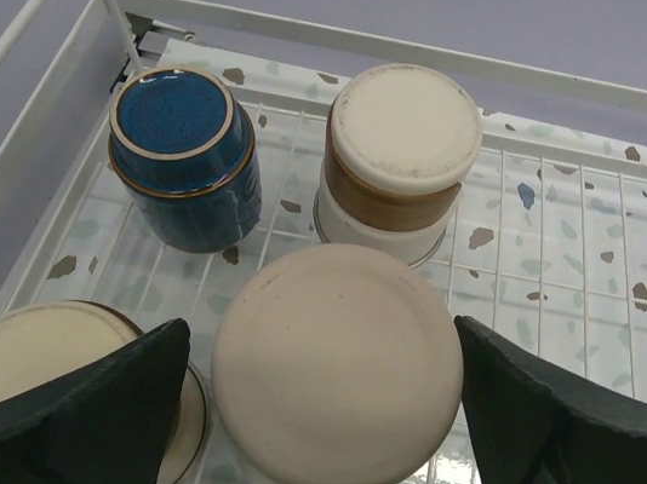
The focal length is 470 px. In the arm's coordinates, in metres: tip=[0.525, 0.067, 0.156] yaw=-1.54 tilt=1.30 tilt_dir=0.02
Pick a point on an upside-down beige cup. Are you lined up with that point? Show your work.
Upside-down beige cup: at (338, 343)
Going straight down, the gripper lands at: (322, 327)
Error right in the image ≈ 0.004 m
Error up in the image ≈ -0.014 m
Image right, in the arm's axes = (cos(yaw), sin(yaw)) = (cos(-1.54), sin(-1.54)) = (0.031, -1.000)
Image up, in the arm's axes = (-sin(yaw), cos(yaw)) = (1.000, 0.031)
Move = error right * image right + error up * image up = 0.004 * (0.031, -1.000) + (-0.014) * (1.000, 0.031) = (-0.014, -0.004) m
Target = tip + move = (0.525, 0.067) + (-0.014, -0.004) = (0.511, 0.063) m
Length of the move = sqrt((-0.014)^2 + (-0.004)^2) = 0.015 m
Lined up (within 0.02 m)? 0.015 < 0.02, so yes
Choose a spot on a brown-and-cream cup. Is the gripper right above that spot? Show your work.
Brown-and-cream cup: at (395, 161)
Going straight down, the gripper lands at: (322, 327)
Error right in the image ≈ 0.028 m
Error up in the image ≈ 0.071 m
Image right, in the arm's axes = (cos(yaw), sin(yaw)) = (cos(-1.54), sin(-1.54)) = (0.031, -1.000)
Image up, in the arm's axes = (-sin(yaw), cos(yaw)) = (1.000, 0.031)
Move = error right * image right + error up * image up = 0.028 * (0.031, -1.000) + 0.071 * (1.000, 0.031) = (0.072, -0.026) m
Target = tip + move = (0.525, 0.067) + (0.072, -0.026) = (0.597, 0.041) m
Length of the move = sqrt(0.072^2 + (-0.026)^2) = 0.077 m
Lined up (within 0.02 m)? 0.077 >= 0.02, so no
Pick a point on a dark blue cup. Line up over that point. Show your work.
Dark blue cup: at (183, 155)
Going straight down, the gripper lands at: (322, 327)
Error right in the image ≈ -0.057 m
Error up in the image ≈ 0.074 m
Image right, in the arm's axes = (cos(yaw), sin(yaw)) = (cos(-1.54), sin(-1.54)) = (0.031, -1.000)
Image up, in the arm's axes = (-sin(yaw), cos(yaw)) = (1.000, 0.031)
Move = error right * image right + error up * image up = -0.057 * (0.031, -1.000) + 0.074 * (1.000, 0.031) = (0.072, 0.059) m
Target = tip + move = (0.525, 0.067) + (0.072, 0.059) = (0.597, 0.126) m
Length of the move = sqrt(0.072^2 + 0.059^2) = 0.093 m
Lined up before the move (within 0.02 m)? 0.093 >= 0.02, so no
